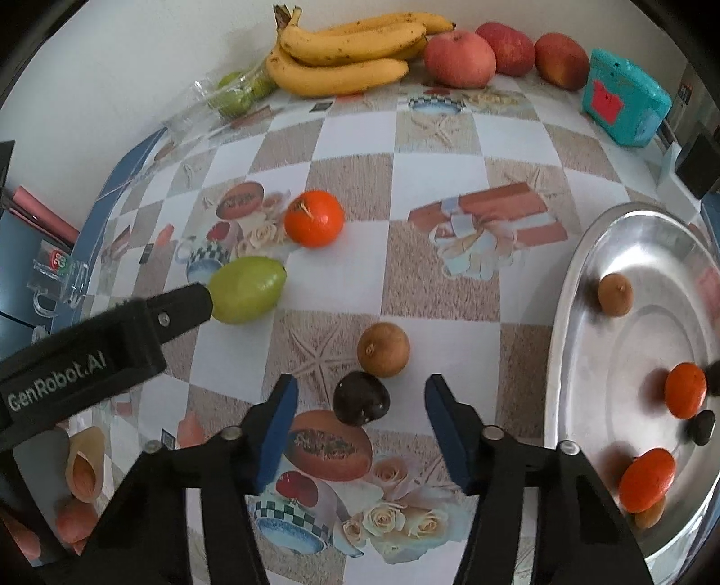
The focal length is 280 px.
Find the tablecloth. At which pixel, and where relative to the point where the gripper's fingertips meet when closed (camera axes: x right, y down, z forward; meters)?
(433, 279), offset (0.041, -0.053, 0.022)

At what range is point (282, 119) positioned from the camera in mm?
234

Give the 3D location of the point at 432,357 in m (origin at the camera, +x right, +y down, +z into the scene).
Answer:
(0.038, 0.025, 0.139)

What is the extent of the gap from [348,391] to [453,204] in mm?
129

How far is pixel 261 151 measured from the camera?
0.223m

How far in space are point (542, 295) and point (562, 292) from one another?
0.034 metres

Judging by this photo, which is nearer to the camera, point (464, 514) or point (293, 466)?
point (464, 514)

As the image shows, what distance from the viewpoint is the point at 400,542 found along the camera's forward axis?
110mm

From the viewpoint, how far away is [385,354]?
0.403 feet

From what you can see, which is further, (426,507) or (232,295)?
(232,295)

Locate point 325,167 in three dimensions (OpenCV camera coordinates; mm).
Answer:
(-26, -111, 194)

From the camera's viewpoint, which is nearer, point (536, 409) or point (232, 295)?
point (536, 409)

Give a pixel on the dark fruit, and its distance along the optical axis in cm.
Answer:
(362,398), 12.2 cm

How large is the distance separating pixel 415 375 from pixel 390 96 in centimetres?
25.3

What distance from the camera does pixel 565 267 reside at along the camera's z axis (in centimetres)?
13.2

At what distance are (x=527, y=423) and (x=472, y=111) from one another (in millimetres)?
243

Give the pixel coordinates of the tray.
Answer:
(568, 316)

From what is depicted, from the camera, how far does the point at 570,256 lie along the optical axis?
0.434ft

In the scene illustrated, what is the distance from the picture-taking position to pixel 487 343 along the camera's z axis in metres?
0.134

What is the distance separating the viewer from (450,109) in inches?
7.36
